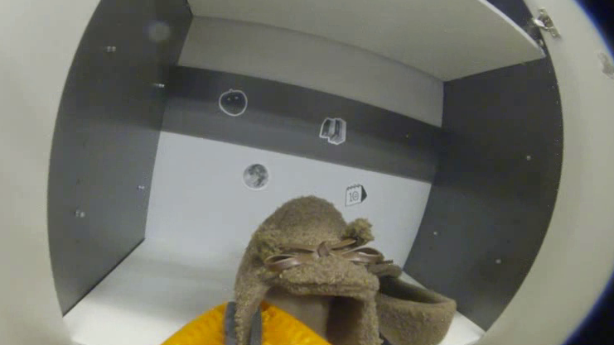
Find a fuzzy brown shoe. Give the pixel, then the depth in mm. (308, 265), 130 millimeters
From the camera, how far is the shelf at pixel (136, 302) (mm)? ~213 millimeters
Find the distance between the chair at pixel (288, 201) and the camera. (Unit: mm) No chair in this image
